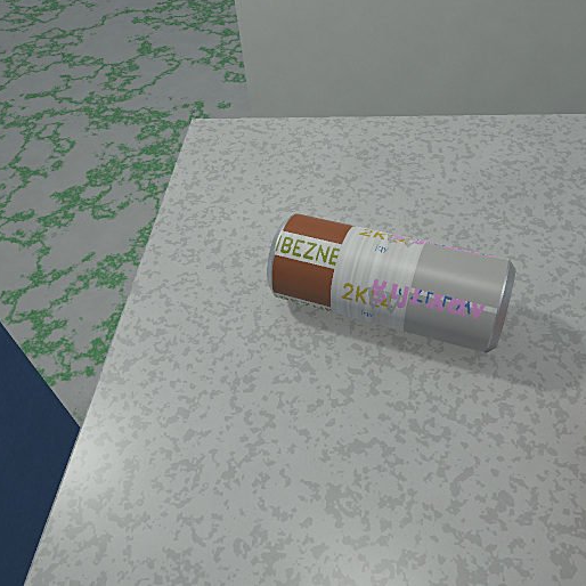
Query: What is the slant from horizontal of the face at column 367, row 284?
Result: 52 degrees.
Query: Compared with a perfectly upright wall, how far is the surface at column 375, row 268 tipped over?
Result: 59 degrees.
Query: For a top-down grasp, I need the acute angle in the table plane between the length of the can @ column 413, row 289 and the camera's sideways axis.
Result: 22 degrees.
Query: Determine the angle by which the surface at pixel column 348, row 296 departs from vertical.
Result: 16 degrees.
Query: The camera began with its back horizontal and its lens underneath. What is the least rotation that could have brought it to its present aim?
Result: 41 degrees.
